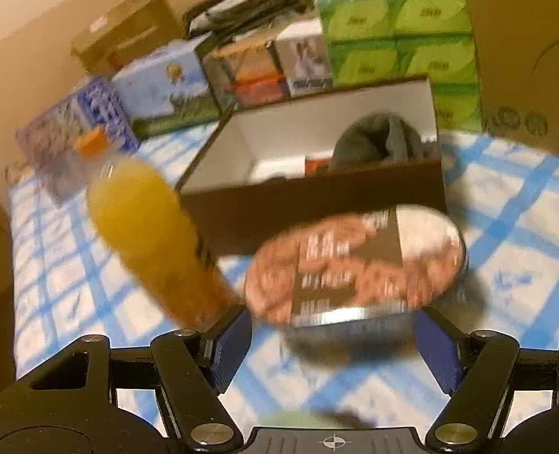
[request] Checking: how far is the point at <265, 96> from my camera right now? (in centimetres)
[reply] 91.9 cm.
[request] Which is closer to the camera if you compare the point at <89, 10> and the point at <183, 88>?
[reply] The point at <183, 88>.
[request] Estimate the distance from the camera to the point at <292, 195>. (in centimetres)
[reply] 47.1 cm.
